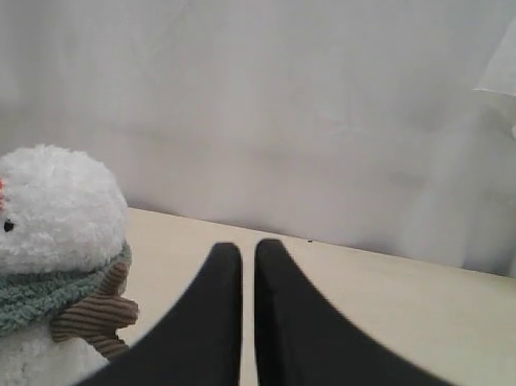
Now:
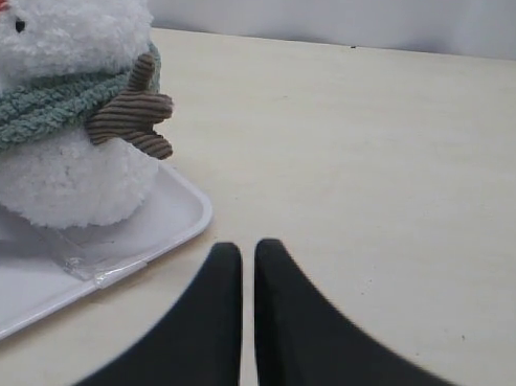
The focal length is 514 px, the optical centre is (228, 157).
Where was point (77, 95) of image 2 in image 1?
[49, 294]
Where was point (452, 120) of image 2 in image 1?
[401, 326]
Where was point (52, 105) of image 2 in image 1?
[23, 301]
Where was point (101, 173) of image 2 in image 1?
[56, 371]
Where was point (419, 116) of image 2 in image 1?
[370, 319]
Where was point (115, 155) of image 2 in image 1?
[74, 353]
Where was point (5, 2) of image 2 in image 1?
[0, 205]
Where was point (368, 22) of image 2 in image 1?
[324, 220]
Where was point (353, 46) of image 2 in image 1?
[310, 240]
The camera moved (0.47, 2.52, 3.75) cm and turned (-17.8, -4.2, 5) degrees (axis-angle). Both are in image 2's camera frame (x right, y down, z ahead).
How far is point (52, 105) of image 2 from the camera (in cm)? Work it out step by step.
Match in image 1: (23, 301)
Lens distortion: small
Corrected for the turn = (23, 301) rotated by (17.8, 4.2, -5) degrees = (79, 151)
Shift in y = 151 - 105 = 46 px
Pixels from centre = 151 - 157 = -6 px
Depth = (focal length · move down - pixels from centre · move ahead) / shift = (514 · 2.52 - (-6) · 3.75) / 46 = (1295.28 - (-22.5)) / 46 = 1317.78 / 46 = 28.6 cm
